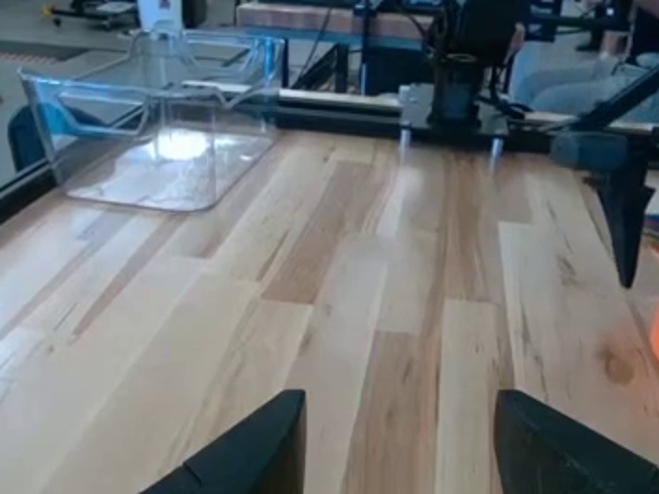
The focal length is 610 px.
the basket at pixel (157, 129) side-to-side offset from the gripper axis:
172 millimeters to the left
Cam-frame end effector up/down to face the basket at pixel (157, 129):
up
